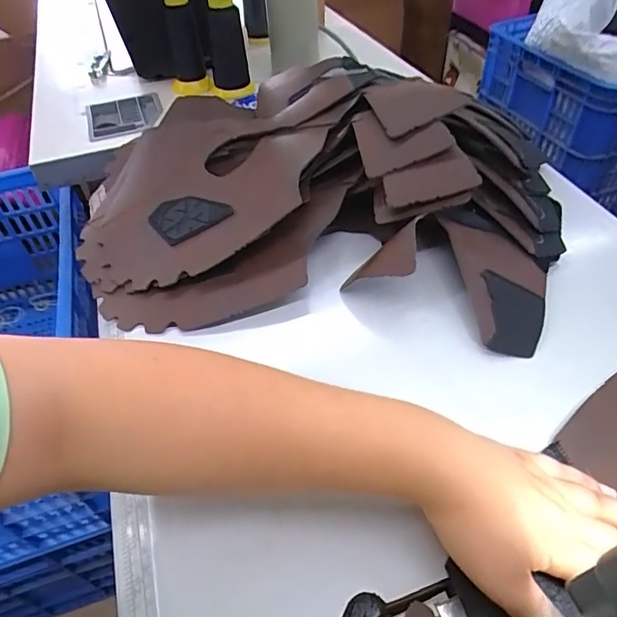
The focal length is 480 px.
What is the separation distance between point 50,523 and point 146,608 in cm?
47.6

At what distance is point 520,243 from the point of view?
0.442 metres

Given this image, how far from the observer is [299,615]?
268 mm

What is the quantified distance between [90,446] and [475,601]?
22.6 cm

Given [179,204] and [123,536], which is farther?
[179,204]

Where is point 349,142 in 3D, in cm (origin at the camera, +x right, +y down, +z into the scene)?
(4.0, -16.3, 47.1)

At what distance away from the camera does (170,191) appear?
477 millimetres

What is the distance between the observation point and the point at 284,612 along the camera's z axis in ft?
0.877

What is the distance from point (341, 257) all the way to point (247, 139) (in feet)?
0.533

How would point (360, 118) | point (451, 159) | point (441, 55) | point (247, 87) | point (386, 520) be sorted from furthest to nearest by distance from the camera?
point (441, 55) → point (247, 87) → point (360, 118) → point (451, 159) → point (386, 520)

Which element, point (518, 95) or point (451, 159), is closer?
point (451, 159)

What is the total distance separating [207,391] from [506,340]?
248mm

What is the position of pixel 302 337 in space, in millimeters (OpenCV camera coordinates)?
(-5, 25, 412)

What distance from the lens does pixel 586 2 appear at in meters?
0.894

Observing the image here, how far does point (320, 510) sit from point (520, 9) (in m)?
1.576

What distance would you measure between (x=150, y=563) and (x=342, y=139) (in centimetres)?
39.4

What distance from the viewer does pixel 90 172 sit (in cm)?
55.0

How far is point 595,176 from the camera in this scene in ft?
3.327

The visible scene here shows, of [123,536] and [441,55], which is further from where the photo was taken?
[441,55]

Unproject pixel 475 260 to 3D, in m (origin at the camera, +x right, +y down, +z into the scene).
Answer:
(0.148, -0.043, 0.425)

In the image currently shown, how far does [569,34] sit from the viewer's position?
877mm

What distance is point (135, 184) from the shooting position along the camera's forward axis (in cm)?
51.0

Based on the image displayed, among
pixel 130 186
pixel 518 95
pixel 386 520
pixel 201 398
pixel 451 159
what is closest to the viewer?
pixel 201 398
